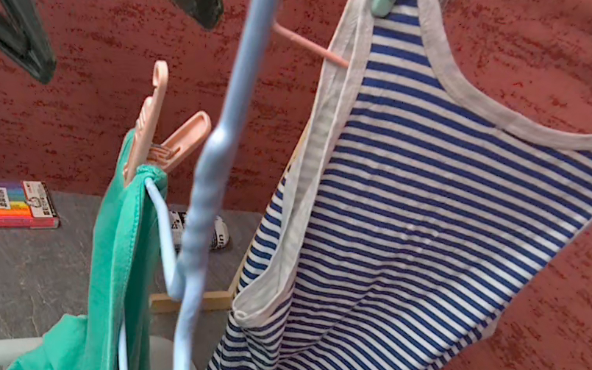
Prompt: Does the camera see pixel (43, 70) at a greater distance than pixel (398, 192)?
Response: no

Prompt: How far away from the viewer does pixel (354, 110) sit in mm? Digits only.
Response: 354

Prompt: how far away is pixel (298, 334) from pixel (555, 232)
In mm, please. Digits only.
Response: 228

